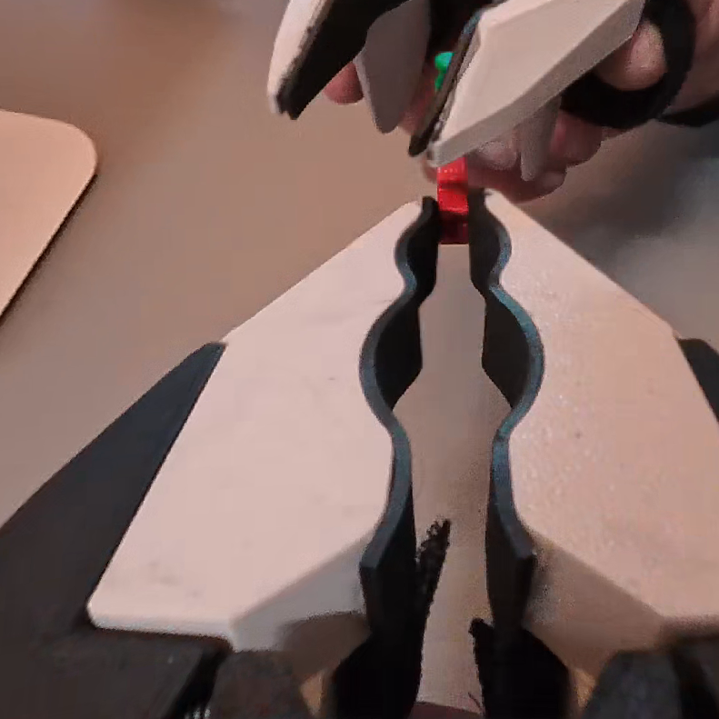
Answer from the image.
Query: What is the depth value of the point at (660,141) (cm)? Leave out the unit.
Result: 34.6
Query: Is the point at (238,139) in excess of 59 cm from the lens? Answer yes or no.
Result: No
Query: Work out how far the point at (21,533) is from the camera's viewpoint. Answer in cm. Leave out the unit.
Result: 7.8
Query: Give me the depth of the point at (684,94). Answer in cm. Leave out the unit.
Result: 26.9
